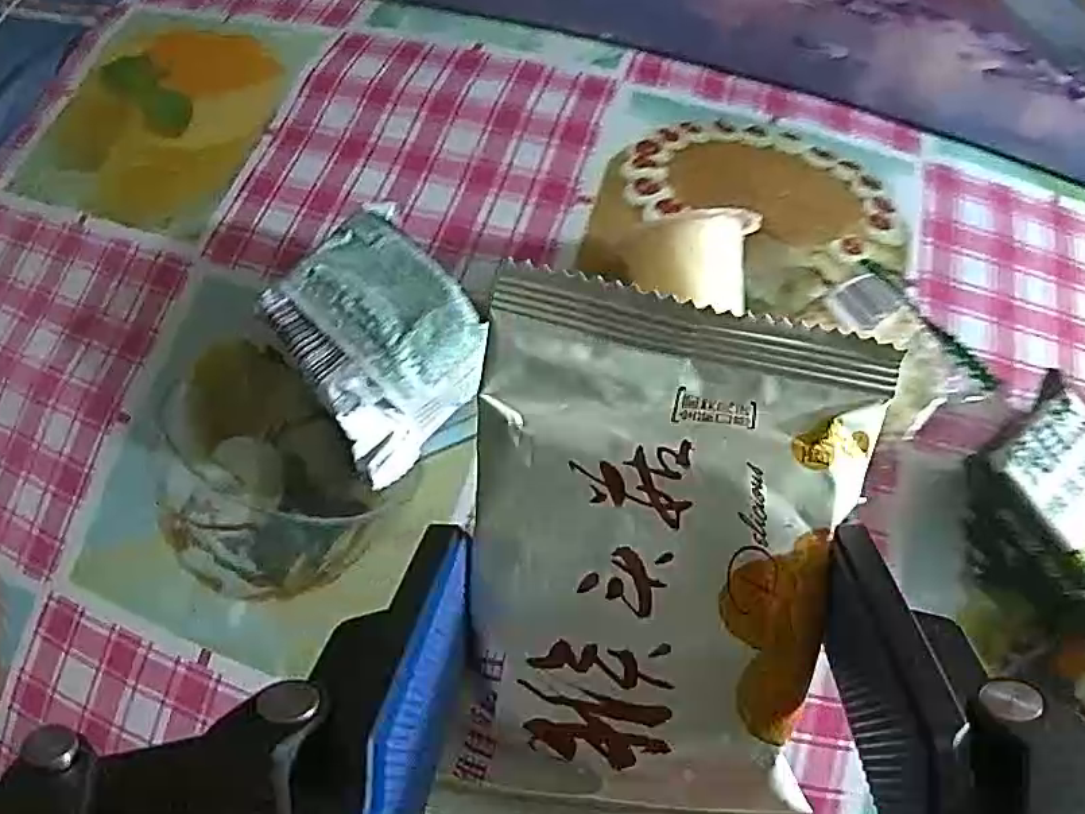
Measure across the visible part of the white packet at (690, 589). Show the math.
Real span ≈ 4.9 cm
Opposite edges: (475, 545), (823, 617)
Span in the image = √((823 - 475)² + (617 - 545)²) = 355 px
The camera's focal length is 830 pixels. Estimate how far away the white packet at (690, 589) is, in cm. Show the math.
Depth = focal length × real span / span in the image = 830 × 4.9 / 355 = 11.5 cm
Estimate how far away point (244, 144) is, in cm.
28.7
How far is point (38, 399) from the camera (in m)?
0.230
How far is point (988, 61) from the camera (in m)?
0.289
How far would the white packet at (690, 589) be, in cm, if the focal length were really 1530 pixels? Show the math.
Depth = focal length × real span / span in the image = 1530 × 4.9 / 355 = 21.1 cm
